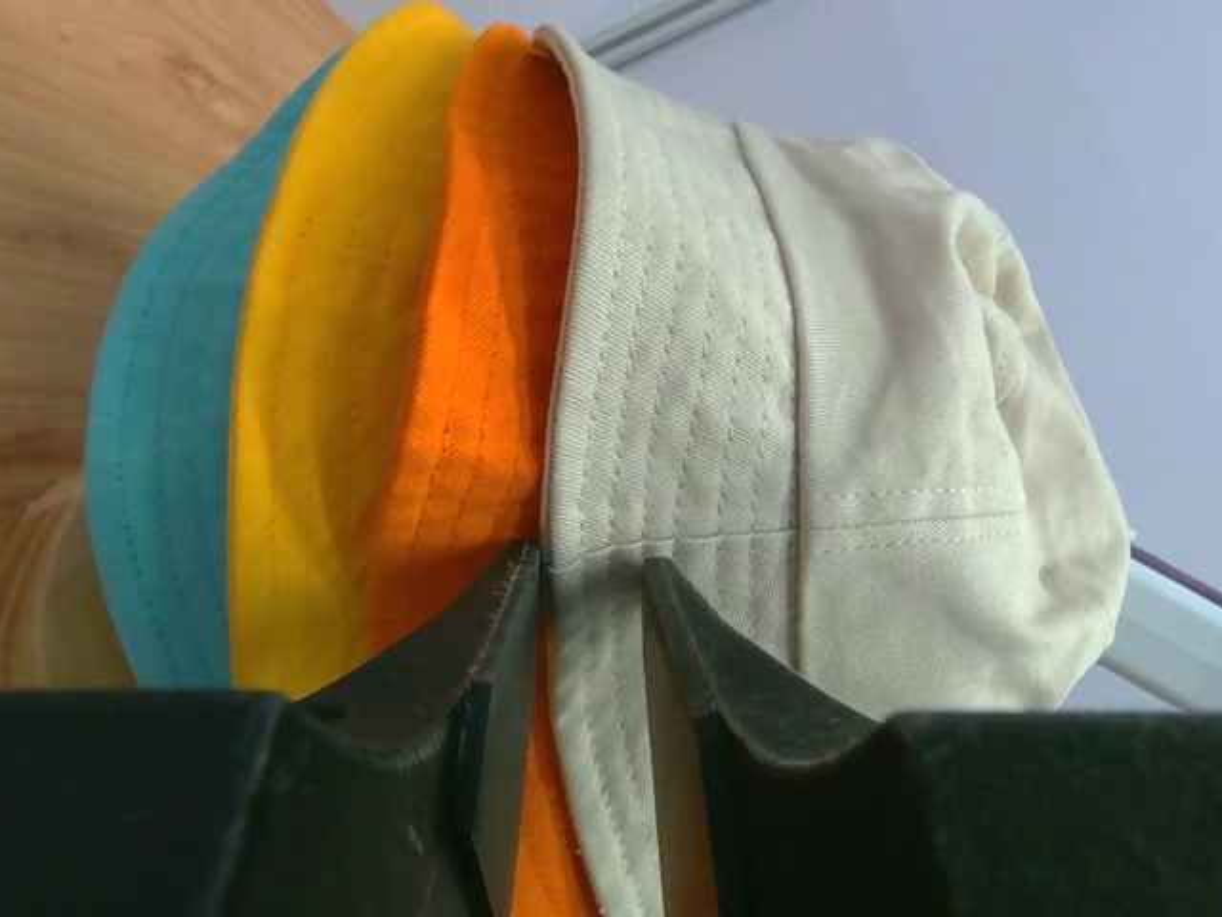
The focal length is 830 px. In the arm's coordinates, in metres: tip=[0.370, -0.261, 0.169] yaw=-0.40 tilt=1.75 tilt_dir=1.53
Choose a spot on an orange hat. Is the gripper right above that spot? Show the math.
Orange hat: at (464, 472)
Going straight down, the gripper lands at: (591, 569)
Error right in the picture ≈ -0.028 m
Error up in the picture ≈ -0.003 m
Picture right, in the arm's axes = (cos(yaw), sin(yaw)) = (cos(-0.40), sin(-0.40)) = (0.921, -0.389)
Picture up, in the arm's axes = (-sin(yaw), cos(yaw)) = (0.389, 0.921)
Move = error right · picture right + error up · picture up = -0.028 · (0.921, -0.389) + (-0.003) · (0.389, 0.921) = (-0.027, 0.008) m
Goal = tip + move = (0.370, -0.261) + (-0.027, 0.008) = (0.343, -0.253) m
Distance to move = √((-0.027)² + 0.008²) = 0.028 m
Lined up (within 0.02 m)? 0.028 ≥ 0.02, so no
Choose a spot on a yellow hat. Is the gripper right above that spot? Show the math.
Yellow hat: at (352, 218)
Going straight down, the gripper lands at: (591, 569)
Error right in the picture ≈ -0.070 m
Error up in the picture ≈ 0.031 m
Picture right, in the arm's axes = (cos(yaw), sin(yaw)) = (cos(-0.40), sin(-0.40)) = (0.921, -0.389)
Picture up, in the arm's axes = (-sin(yaw), cos(yaw)) = (0.389, 0.921)
Move = error right · picture right + error up · picture up = -0.070 · (0.921, -0.389) + 0.031 · (0.389, 0.921) = (-0.052, 0.056) m
Goal = tip + move = (0.370, -0.261) + (-0.052, 0.056) = (0.318, -0.205) m
Distance to move = √((-0.052)² + 0.056²) = 0.076 m
Lined up (within 0.02 m)? 0.076 ≥ 0.02, so no
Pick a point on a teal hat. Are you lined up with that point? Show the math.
Teal hat: at (161, 386)
Going straight down, the gripper lands at: (591, 569)
Error right in the picture ≈ -0.061 m
Error up in the picture ≈ 0.018 m
Picture right, in the arm's axes = (cos(yaw), sin(yaw)) = (cos(-0.40), sin(-0.40)) = (0.921, -0.389)
Picture up, in the arm's axes = (-sin(yaw), cos(yaw)) = (0.389, 0.921)
Move = error right · picture right + error up · picture up = -0.061 · (0.921, -0.389) + 0.018 · (0.389, 0.921) = (-0.049, 0.040) m
Goal = tip + move = (0.370, -0.261) + (-0.049, 0.040) = (0.321, -0.221) m
Distance to move = √((-0.049)² + 0.040²) = 0.063 m
Lined up (within 0.02 m)? 0.063 ≥ 0.02, so no
